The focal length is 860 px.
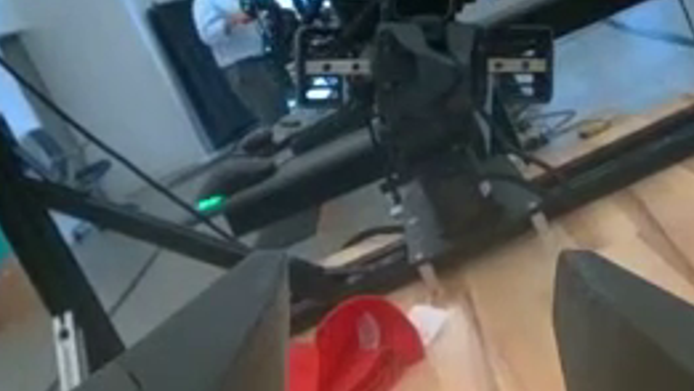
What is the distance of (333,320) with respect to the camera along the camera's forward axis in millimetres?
664

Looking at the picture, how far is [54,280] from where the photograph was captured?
79.2cm

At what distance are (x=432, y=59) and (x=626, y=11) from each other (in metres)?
0.65

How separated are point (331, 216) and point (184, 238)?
39.3 centimetres

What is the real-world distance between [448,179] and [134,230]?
289mm

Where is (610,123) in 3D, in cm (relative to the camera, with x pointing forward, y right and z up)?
(89.4, 27.5, 7.6)

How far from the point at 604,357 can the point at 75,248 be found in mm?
781

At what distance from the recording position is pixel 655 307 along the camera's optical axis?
0.09m

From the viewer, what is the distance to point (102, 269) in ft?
2.75

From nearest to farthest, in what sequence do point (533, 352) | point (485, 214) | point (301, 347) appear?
point (533, 352) → point (301, 347) → point (485, 214)

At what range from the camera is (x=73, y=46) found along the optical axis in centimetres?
510.0

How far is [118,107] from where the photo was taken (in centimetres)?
514.9

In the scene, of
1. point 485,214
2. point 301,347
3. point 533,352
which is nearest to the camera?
point 533,352

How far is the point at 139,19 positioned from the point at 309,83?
4803 mm

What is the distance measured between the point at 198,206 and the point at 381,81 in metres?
0.67

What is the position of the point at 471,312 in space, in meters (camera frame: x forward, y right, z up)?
(0.669, 0.096, -0.088)

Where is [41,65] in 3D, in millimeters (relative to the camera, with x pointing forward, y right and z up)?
(5082, -1813, 779)

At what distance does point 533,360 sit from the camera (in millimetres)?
562

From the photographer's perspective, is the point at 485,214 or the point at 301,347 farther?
the point at 485,214

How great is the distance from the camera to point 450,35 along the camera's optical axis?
58.3cm

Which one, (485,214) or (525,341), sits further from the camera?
(485,214)

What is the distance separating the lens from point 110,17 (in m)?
5.12
